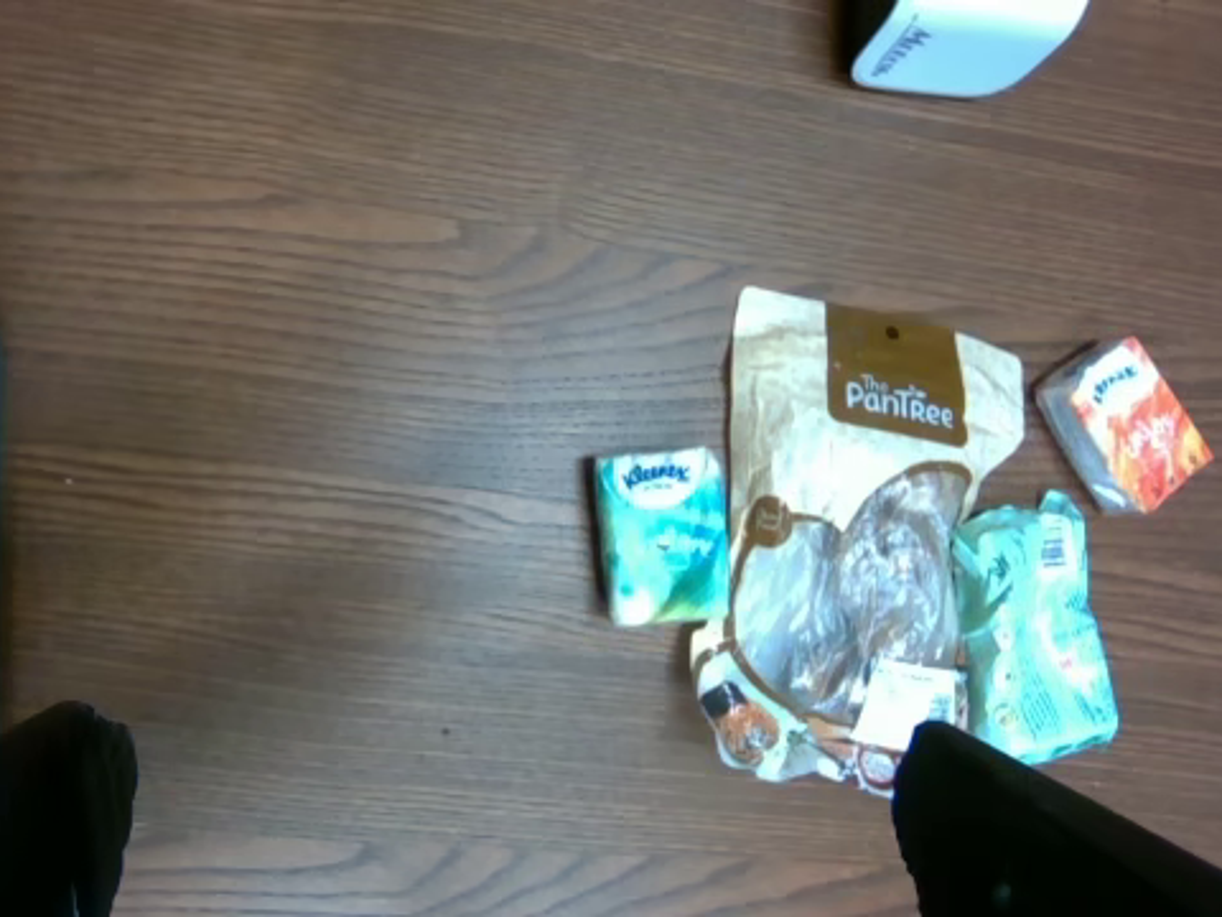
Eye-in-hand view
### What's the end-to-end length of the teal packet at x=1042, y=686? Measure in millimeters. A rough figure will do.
around 120 millimetres

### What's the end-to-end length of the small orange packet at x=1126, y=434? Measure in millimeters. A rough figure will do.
around 82 millimetres

